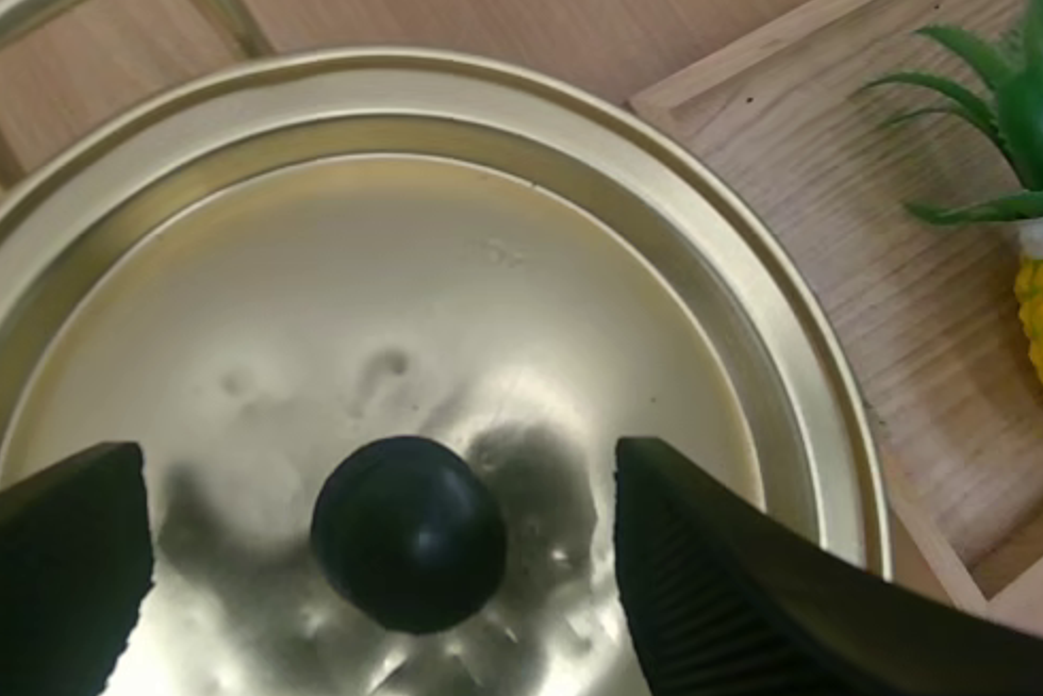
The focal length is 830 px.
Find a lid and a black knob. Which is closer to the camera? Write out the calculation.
Lid: at (411, 288), depth ≈ 15.0 cm
Black knob: at (405, 535), depth ≈ 11.0 cm
Compare the depths: 11.0 < 15.0
Closer to the camera: black knob
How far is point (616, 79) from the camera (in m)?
0.246
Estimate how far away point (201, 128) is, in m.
0.147
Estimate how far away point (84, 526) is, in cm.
10.0
